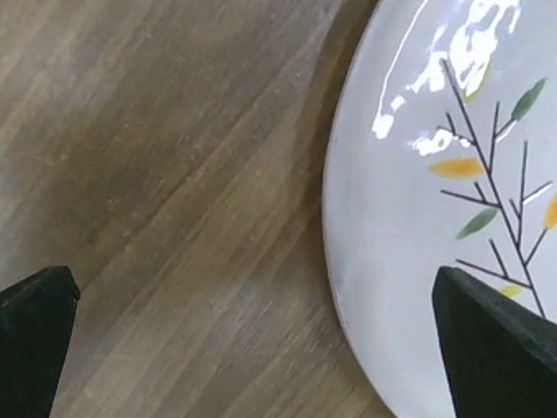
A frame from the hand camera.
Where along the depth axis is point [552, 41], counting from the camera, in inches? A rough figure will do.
7 inches
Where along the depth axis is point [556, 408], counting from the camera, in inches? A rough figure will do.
3 inches
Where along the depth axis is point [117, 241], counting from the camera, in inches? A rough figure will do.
7 inches
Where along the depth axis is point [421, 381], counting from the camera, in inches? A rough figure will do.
8 inches
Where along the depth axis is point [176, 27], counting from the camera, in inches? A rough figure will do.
7 inches
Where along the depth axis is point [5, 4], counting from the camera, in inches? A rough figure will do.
6 inches
